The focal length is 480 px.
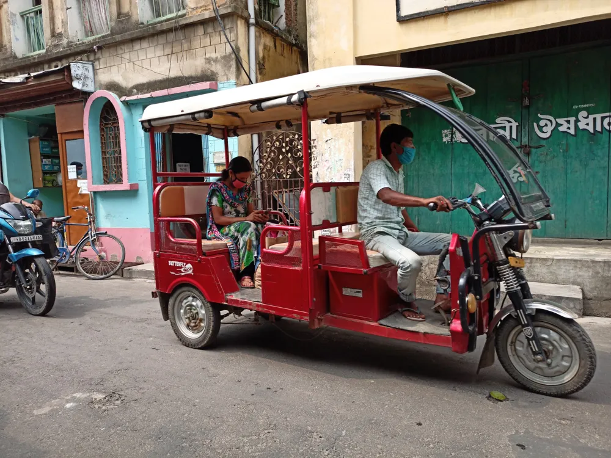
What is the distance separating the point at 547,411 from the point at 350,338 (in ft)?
6.33

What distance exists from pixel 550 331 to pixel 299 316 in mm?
1722

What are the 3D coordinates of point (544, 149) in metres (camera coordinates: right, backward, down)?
(3.40, -6.77, -1.14)

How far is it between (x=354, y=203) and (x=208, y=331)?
68.8 inches

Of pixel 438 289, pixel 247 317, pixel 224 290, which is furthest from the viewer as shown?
pixel 247 317

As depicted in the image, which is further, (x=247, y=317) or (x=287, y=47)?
(x=287, y=47)

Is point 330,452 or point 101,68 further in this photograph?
point 101,68

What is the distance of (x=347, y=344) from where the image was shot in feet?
14.4

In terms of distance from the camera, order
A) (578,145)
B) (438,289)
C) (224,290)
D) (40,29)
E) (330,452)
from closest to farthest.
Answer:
(330,452), (438,289), (224,290), (578,145), (40,29)

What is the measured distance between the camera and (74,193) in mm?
10383

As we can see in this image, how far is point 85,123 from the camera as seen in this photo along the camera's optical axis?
30.4 feet

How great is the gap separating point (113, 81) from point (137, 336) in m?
6.21

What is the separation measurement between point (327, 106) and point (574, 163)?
14.0 feet

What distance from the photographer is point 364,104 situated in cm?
422

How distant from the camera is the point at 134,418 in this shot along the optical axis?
119 inches

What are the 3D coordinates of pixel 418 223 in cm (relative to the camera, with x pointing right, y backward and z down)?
(183, -771, -8)

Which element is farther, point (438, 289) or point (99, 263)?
point (99, 263)

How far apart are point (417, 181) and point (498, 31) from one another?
2.48 meters

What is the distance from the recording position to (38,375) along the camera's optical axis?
378 cm

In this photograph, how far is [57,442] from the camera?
2768mm

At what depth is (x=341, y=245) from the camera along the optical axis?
11.6 feet

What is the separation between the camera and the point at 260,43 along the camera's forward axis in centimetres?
813

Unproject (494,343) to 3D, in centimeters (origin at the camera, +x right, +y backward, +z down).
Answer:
(129, -325, 78)
